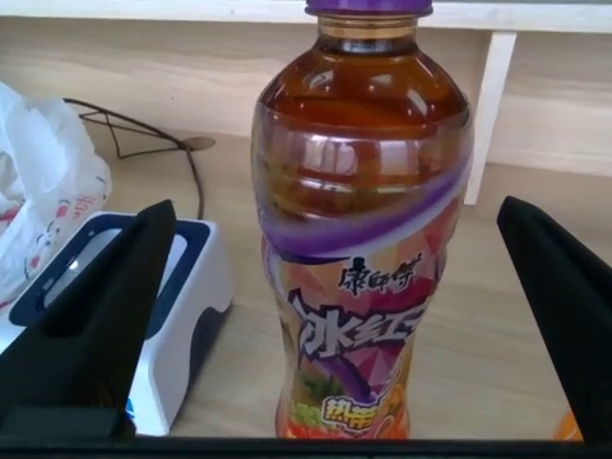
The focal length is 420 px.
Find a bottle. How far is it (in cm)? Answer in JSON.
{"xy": [364, 128], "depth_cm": 9.6}
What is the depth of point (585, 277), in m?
0.09
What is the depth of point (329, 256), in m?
0.11
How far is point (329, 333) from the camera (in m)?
0.12
